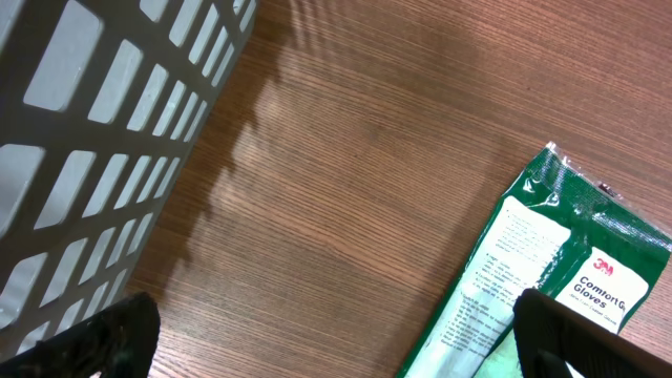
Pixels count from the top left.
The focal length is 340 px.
Toward the grey basket at (118,64): does the packet at (568,245) go closer to the camera or farther from the camera? -> closer
From the packet at (568,245), is the grey basket at (118,64) down or up in the frame? -> up
in the frame, does the grey basket at (118,64) sit left or right of the packet at (568,245)? -> left
